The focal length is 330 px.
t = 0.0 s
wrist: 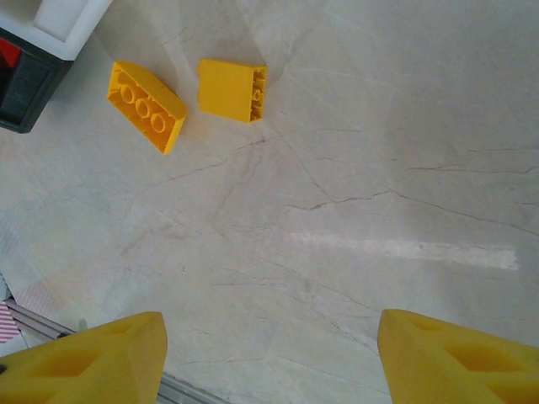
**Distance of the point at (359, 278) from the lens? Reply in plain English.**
Close to 0.212 meters.

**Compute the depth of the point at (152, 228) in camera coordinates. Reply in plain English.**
The depth is 0.309 meters.

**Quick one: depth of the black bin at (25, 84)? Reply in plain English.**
About 0.258 meters from the camera.

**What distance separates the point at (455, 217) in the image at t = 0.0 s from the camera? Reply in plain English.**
That's 0.169 meters.

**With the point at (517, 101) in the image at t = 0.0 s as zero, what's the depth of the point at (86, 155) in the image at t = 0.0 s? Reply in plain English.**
Roughly 0.183 meters.

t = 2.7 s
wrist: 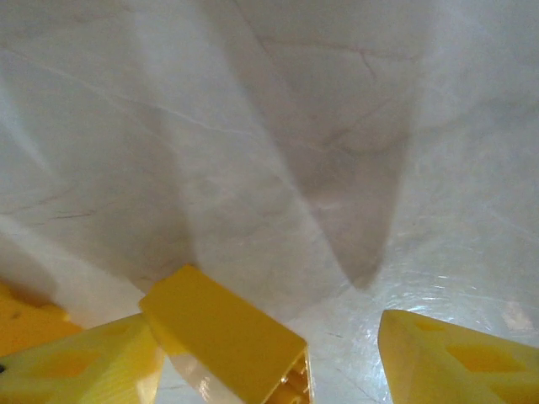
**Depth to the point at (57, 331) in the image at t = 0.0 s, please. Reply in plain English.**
Approximately 0.569 meters.

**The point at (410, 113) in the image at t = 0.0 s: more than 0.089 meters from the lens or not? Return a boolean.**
true

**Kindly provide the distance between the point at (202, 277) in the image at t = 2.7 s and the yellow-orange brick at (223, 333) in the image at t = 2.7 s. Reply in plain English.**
About 0.016 meters apart.

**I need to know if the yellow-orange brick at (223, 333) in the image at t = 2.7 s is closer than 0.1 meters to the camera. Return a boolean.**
true

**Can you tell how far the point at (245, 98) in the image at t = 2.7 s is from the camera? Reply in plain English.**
Depth: 0.061 meters.

